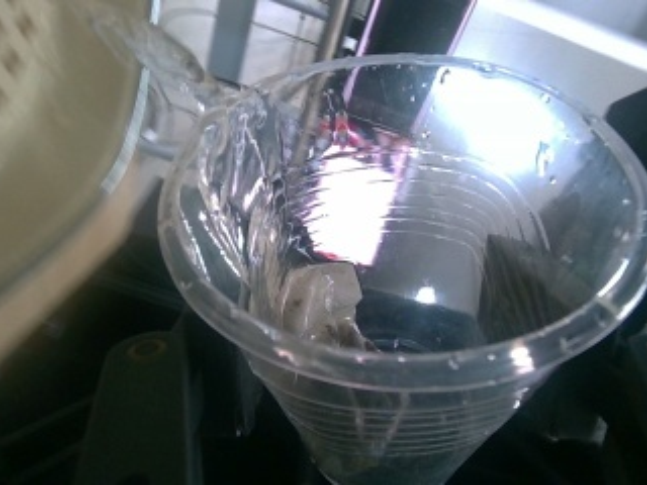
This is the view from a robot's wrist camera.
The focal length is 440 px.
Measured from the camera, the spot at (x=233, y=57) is 1.738 m away.
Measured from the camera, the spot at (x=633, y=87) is 1.902 m away.
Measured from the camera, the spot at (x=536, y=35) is 1.947 m away.
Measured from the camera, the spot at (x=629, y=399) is 0.063 m away.
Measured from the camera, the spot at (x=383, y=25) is 1.766 m away.
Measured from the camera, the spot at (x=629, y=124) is 1.663 m away.
